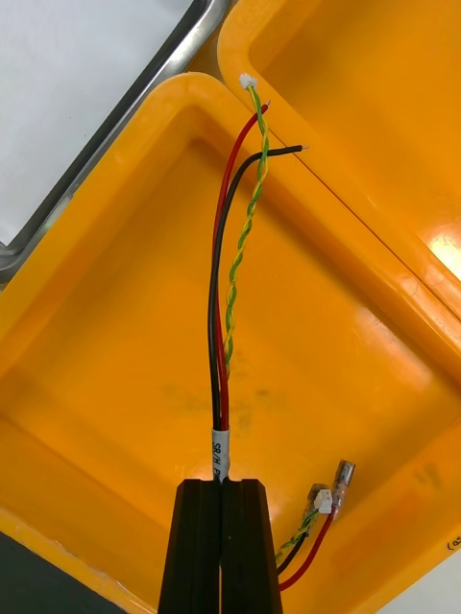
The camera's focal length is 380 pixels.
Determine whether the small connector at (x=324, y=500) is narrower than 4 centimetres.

Yes

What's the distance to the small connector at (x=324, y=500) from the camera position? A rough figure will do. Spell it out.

Thirty-two centimetres

